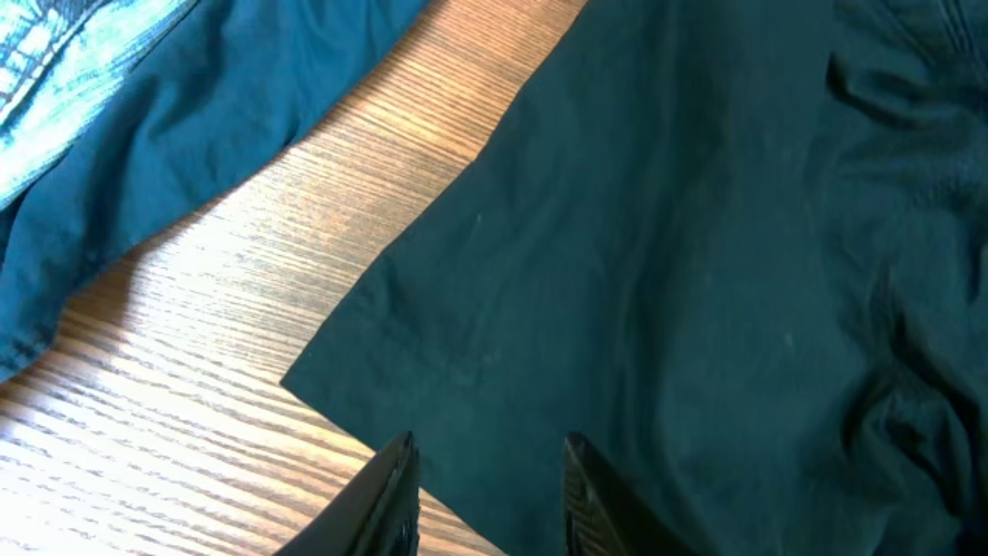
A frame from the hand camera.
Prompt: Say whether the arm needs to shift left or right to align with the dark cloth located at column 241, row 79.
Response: Left

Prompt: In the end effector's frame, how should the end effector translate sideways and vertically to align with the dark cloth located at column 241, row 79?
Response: 4.1 in to the left, then 2.2 in up

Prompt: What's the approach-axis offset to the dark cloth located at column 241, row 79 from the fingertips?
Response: 5.9 in

